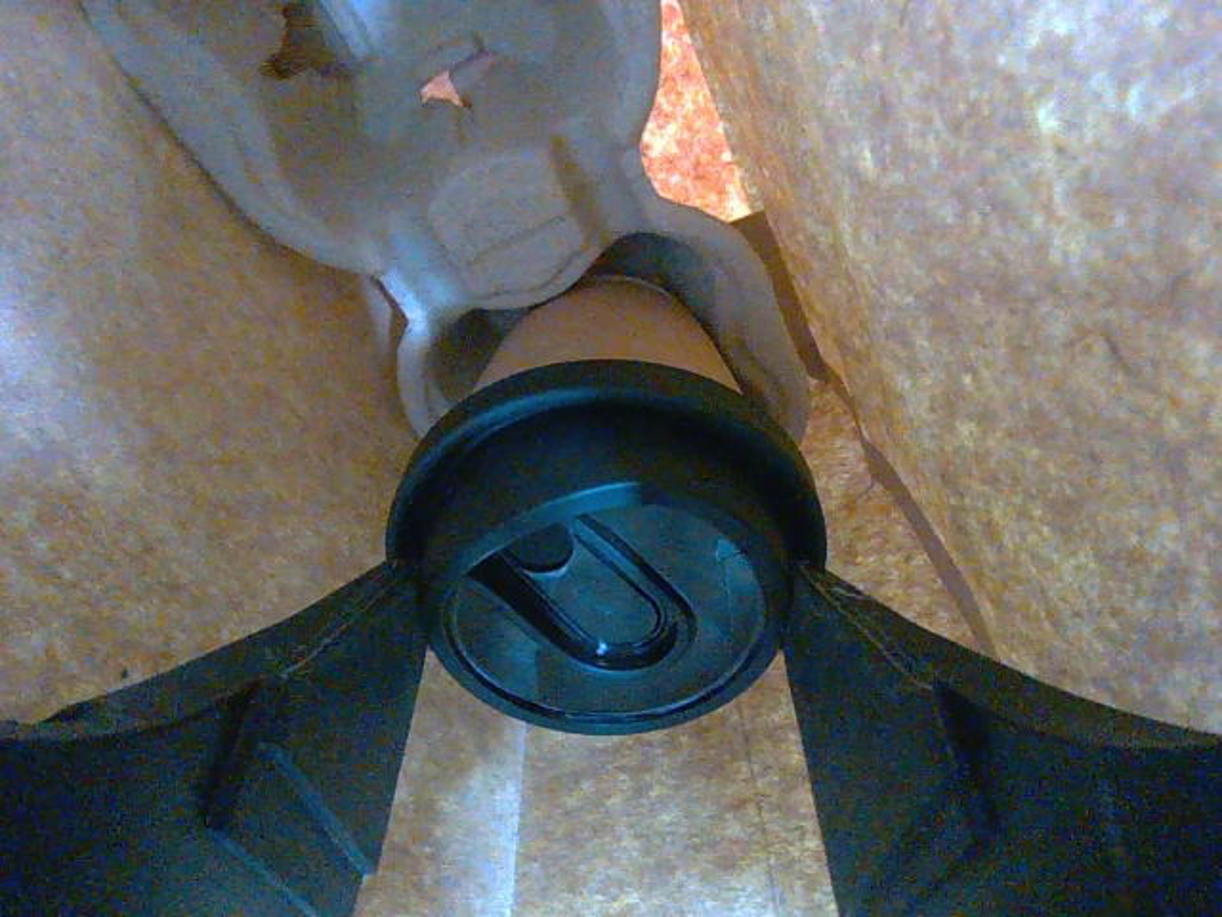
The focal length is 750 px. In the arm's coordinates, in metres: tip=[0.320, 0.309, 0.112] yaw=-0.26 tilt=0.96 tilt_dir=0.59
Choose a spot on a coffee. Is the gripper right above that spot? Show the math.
Coffee: at (606, 518)
Spot straight below the gripper: (592, 550)
Gap right in the image: about -0.008 m
Gap up in the image: about 0.011 m
Image right, in the arm's axes = (cos(yaw), sin(yaw)) = (cos(-0.26), sin(-0.26)) = (0.966, -0.257)
Image up, in the arm's axes = (-sin(yaw), cos(yaw)) = (0.257, 0.966)
Move = gap right * image right + gap up * image up = -0.008 * (0.966, -0.257) + 0.011 * (0.257, 0.966) = (-0.005, 0.013) m
New position = tip + move = (0.320, 0.309) + (-0.005, 0.013) = (0.315, 0.322) m
Distance to move = sqrt((-0.005)^2 + 0.013^2) = 0.014 m
Lined up (within 0.02 m)? 0.014 < 0.02, so yes
